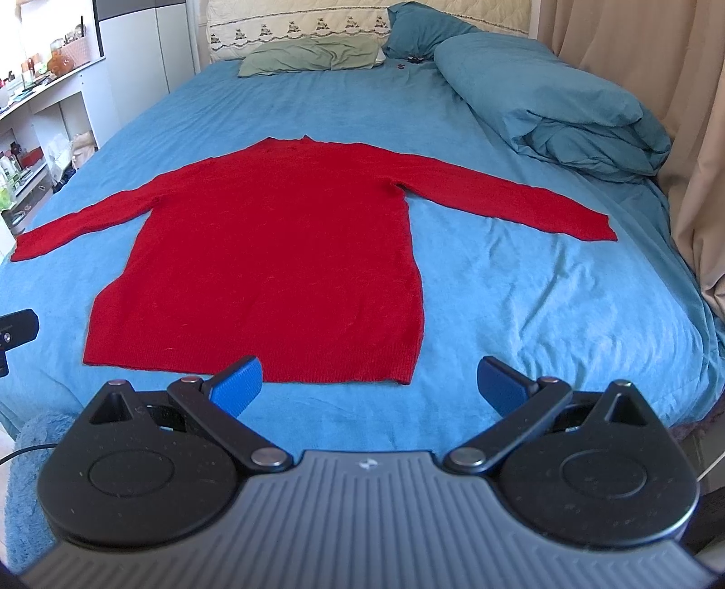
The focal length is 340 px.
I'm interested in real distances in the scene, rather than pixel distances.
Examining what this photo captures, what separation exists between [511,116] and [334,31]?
3.688 ft

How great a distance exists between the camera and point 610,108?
49.1 cm

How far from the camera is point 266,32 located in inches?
47.35

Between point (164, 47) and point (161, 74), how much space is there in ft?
0.45

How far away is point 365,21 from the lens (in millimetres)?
1186

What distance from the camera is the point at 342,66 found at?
111.9cm

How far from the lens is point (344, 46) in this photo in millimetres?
1216

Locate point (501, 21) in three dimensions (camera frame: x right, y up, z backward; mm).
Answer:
(628, 1278, -1146)

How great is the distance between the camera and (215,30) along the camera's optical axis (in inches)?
45.98

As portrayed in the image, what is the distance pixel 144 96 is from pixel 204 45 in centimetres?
55.9

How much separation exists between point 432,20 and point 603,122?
3.464 feet

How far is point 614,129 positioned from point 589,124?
0.06 m

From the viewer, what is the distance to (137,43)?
0.80m

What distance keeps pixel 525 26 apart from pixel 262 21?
1.27m

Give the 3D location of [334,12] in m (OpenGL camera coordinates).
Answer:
(-0.163, 1.263, -1.153)

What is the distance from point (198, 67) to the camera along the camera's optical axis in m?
1.32

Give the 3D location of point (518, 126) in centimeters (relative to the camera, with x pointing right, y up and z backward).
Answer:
(30.1, 33.0, -58.4)

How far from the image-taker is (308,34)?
1.22m
